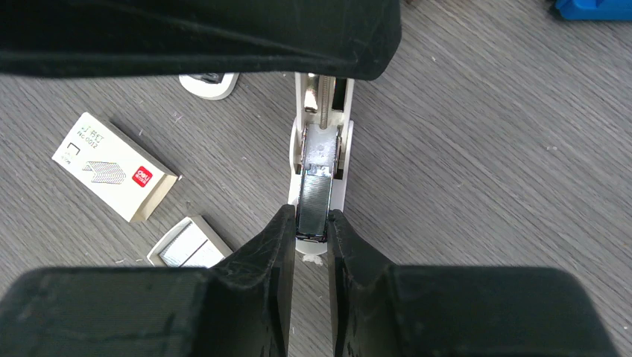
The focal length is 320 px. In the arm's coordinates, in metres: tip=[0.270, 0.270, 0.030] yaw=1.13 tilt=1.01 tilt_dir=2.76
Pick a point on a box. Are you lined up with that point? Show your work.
Box: at (99, 155)
Where the gripper would land if it went straight down: (311, 215)
Gap right in the picture ≈ -0.108 m
Gap up in the picture ≈ 0.029 m
Picture right, in the arm's axes = (cos(yaw), sin(yaw)) = (cos(1.13), sin(1.13)) = (0.427, 0.904)
Picture up, in the arm's axes = (-sin(yaw), cos(yaw)) = (-0.904, 0.427)
Move = gap right × picture right + gap up × picture up = -0.108 × (0.427, 0.904) + 0.029 × (-0.904, 0.427) = (-0.072, -0.085) m
Goal = tip + move = (0.270, 0.270) + (-0.072, -0.085) = (0.198, 0.185) m
Distance to move = √((-0.072)² + (-0.085)²) = 0.111 m
Lined up (within 0.02 m)? 0.111 ≥ 0.02, so no
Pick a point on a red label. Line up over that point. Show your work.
Red label: at (143, 175)
Where the gripper would land if it went straight down: (311, 215)
Gap right in the picture ≈ -0.083 m
Gap up in the picture ≈ 0.019 m
Picture right, in the arm's axes = (cos(yaw), sin(yaw)) = (cos(1.13), sin(1.13)) = (0.427, 0.904)
Picture up, in the arm's axes = (-sin(yaw), cos(yaw)) = (-0.904, 0.427)
Move = gap right × picture right + gap up × picture up = -0.083 × (0.427, 0.904) + 0.019 × (-0.904, 0.427) = (-0.053, -0.067) m
Goal = tip + move = (0.270, 0.270) + (-0.053, -0.067) = (0.217, 0.203) m
Distance to move = √((-0.053)² + (-0.067)²) = 0.085 m
Lined up already (within 0.02 m)? 0.085 ≥ 0.02, so no
